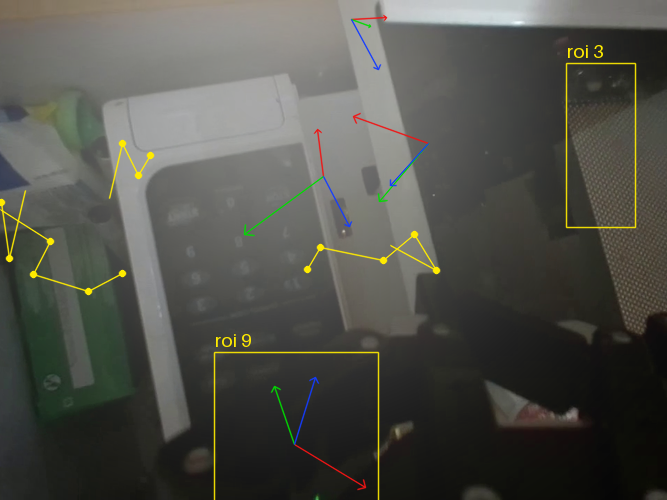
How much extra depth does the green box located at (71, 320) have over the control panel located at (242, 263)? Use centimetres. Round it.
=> 14 cm.
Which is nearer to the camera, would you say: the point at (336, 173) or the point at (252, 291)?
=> The point at (252, 291).
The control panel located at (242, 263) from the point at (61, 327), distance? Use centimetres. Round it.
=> 22 cm.
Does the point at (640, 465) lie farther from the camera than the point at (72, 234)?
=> No.
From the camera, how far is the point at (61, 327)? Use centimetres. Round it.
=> 39 cm.
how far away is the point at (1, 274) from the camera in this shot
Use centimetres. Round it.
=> 37 cm.
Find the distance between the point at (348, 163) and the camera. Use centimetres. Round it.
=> 30 cm.
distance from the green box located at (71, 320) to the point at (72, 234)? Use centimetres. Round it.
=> 6 cm.
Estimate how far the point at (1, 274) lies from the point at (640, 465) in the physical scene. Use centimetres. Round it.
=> 41 cm.
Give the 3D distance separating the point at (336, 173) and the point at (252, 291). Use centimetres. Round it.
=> 9 cm.
